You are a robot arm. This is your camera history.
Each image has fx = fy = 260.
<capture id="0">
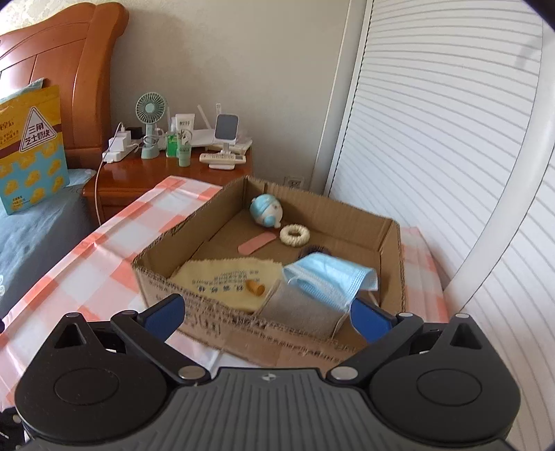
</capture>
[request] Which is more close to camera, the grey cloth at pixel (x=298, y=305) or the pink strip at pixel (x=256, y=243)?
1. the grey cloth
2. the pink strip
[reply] 1
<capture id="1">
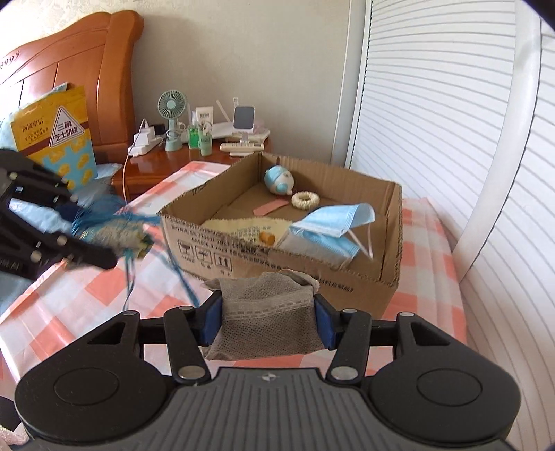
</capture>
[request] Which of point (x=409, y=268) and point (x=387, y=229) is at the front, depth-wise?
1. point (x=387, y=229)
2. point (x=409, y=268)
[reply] 2
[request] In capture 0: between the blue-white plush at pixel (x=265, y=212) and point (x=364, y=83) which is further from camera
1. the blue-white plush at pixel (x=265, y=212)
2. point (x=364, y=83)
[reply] 2
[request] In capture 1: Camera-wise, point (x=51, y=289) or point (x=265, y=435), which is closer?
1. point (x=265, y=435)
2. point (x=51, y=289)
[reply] 1
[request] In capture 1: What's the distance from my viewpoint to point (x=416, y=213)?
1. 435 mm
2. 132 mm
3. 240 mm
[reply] 1
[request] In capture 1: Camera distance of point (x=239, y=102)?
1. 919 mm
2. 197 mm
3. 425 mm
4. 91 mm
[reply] 1
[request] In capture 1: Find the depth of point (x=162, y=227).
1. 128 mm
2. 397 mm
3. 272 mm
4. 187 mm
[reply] 3
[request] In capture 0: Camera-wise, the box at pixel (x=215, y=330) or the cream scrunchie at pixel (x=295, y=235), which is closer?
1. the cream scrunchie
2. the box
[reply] 2
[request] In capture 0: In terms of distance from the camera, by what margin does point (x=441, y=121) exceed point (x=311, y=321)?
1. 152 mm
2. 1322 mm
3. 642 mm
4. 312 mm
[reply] 1
